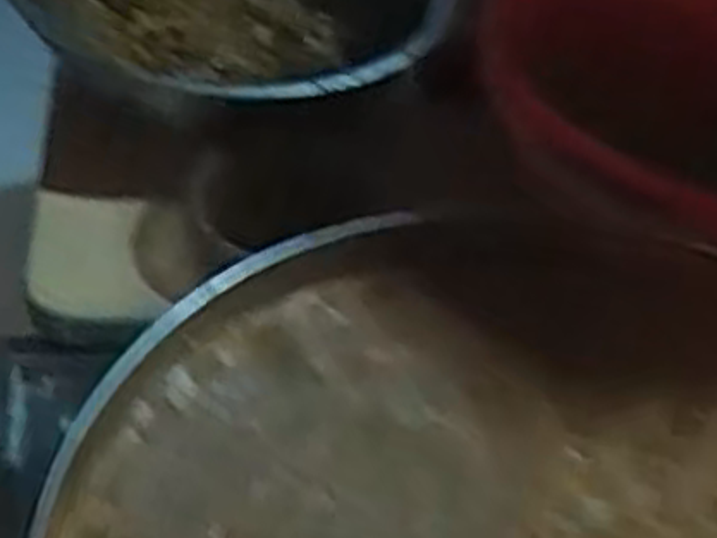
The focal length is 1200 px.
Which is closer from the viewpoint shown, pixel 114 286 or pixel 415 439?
pixel 415 439

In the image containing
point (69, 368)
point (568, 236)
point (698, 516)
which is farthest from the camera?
point (69, 368)

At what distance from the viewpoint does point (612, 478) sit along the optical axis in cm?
63.4

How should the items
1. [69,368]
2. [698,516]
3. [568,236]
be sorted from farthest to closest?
1. [69,368]
2. [568,236]
3. [698,516]

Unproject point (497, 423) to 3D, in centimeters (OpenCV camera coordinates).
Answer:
(7.0, 7.9, 65.1)

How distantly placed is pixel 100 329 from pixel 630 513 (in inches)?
14.05

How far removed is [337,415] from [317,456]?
28 mm

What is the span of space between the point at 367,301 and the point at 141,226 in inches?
9.36

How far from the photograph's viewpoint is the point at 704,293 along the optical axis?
0.684 m

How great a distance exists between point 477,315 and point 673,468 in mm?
126

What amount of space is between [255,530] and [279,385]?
8.4 centimetres

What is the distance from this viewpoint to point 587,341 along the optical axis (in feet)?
2.267

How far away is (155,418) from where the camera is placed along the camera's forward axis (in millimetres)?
614

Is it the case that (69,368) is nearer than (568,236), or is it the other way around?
(568,236)

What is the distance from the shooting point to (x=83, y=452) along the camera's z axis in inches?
23.55

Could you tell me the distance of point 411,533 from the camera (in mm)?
596

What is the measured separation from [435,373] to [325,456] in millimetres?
81

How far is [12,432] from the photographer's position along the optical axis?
78.1 centimetres

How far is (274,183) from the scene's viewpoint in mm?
917

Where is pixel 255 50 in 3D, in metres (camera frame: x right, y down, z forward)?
(-0.082, -0.175, 0.957)

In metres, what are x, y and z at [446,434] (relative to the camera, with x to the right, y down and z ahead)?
(0.043, 0.083, 0.642)

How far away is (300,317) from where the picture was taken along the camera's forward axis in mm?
666

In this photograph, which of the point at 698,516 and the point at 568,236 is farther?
the point at 568,236
